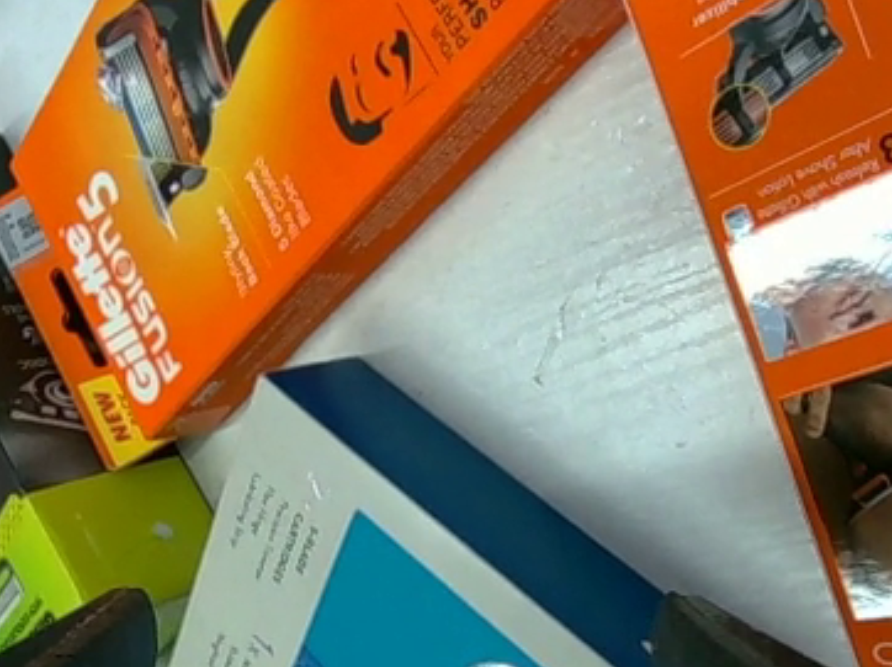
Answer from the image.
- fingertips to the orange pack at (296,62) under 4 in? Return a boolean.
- False
